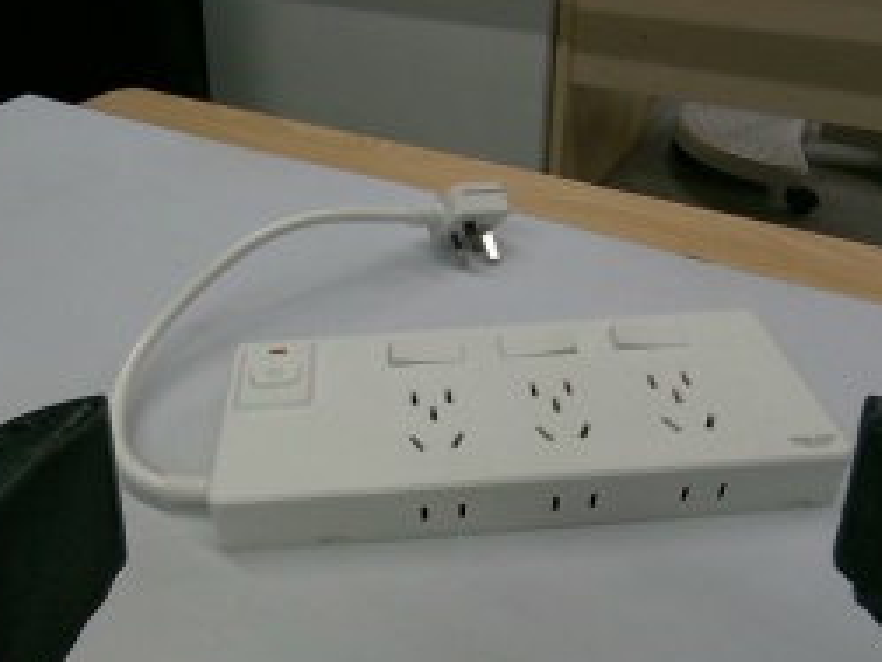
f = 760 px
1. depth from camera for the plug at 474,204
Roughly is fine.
38 centimetres
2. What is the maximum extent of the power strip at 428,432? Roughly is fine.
21 centimetres
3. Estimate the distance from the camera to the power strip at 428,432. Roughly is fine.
26 centimetres
